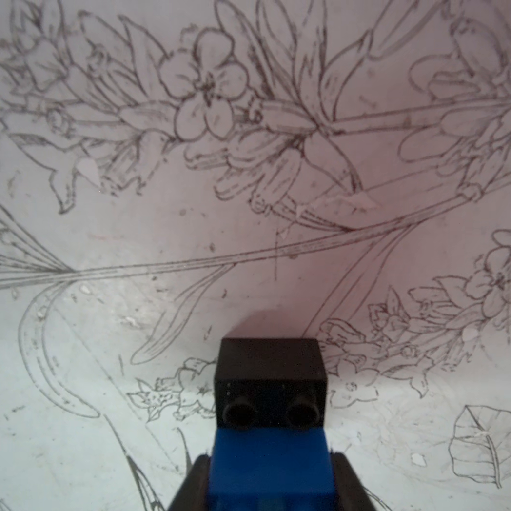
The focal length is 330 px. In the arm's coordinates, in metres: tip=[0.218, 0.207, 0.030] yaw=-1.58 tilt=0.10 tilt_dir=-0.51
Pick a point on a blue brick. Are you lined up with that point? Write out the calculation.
Blue brick: at (269, 487)
Going straight down, the gripper lands at: (272, 473)
Gap right in the image ~ -0.001 m
Gap up in the image ~ 0.011 m, ignoring height (the point only appears below the landing spot because of the viewpoint)
Image right, in the arm's axes = (cos(yaw), sin(yaw)) = (cos(-1.58), sin(-1.58)) = (-0.009, -1.000)
Image up, in the arm's axes = (-sin(yaw), cos(yaw)) = (1.000, -0.009)
Move = gap right * image right + gap up * image up = -0.001 * (-0.009, -1.000) + 0.011 * (1.000, -0.009) = (0.011, 0.001) m
Target = tip + move = (0.218, 0.207) + (0.011, 0.001) = (0.229, 0.208) m
Distance to move = sqrt(0.011**2 + 0.001**2) = 0.011 m
Lined up (within 0.02 m)? 0.011 < 0.02, so yes
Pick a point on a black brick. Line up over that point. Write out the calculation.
Black brick: at (271, 377)
Going straight down, the gripper lands at: (272, 473)
Gap right in the image ~ 0.000 m
Gap up in the image ~ 0.026 m
Image right, in the arm's axes = (cos(yaw), sin(yaw)) = (cos(-1.58), sin(-1.58)) = (-0.009, -1.000)
Image up, in the arm's axes = (-sin(yaw), cos(yaw)) = (1.000, -0.009)
Move = gap right * image right + gap up * image up = 0.000 * (-0.009, -1.000) + 0.026 * (1.000, -0.009) = (0.026, 0.000) m
Target = tip + move = (0.218, 0.207) + (0.026, 0.000) = (0.244, 0.207) m
Distance to move = sqrt(0.026**2 + 0.000**2) = 0.026 m
Already lined up (within 0.02 m)? 0.026 >= 0.02, so no
